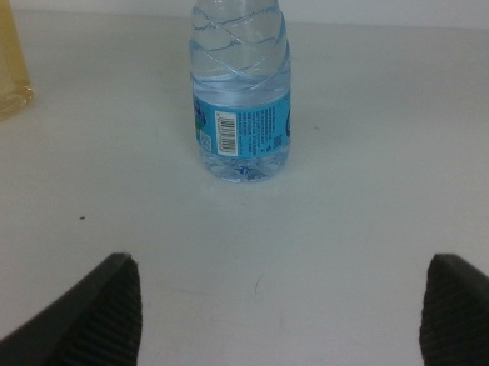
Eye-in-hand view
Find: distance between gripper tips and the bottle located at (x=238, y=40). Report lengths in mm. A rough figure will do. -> 231 millimeters
